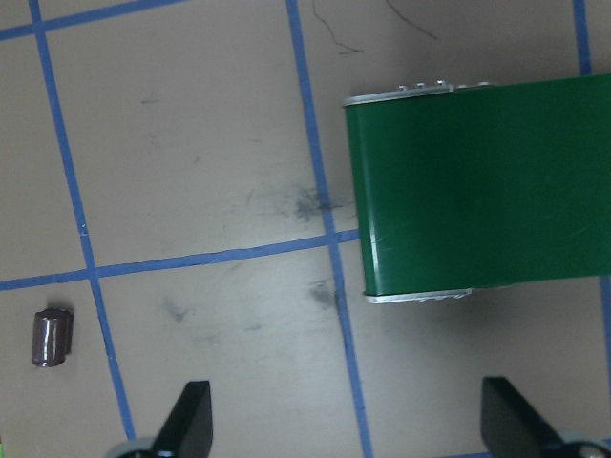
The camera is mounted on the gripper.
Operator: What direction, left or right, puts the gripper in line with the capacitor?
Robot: left
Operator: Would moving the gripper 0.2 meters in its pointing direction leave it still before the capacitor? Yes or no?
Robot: yes
